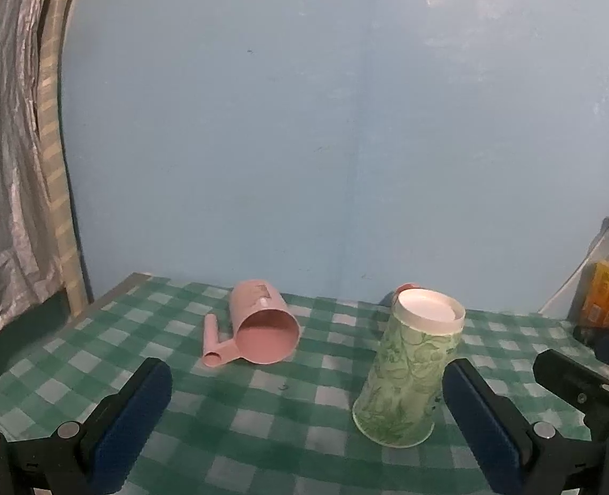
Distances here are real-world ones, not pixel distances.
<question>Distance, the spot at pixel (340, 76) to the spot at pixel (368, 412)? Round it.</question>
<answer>44 centimetres</answer>
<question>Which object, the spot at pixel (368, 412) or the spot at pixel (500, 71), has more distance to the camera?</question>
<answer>The spot at pixel (500, 71)</answer>
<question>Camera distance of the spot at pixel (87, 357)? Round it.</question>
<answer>31 centimetres</answer>
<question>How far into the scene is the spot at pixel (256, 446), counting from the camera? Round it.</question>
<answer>24 centimetres</answer>
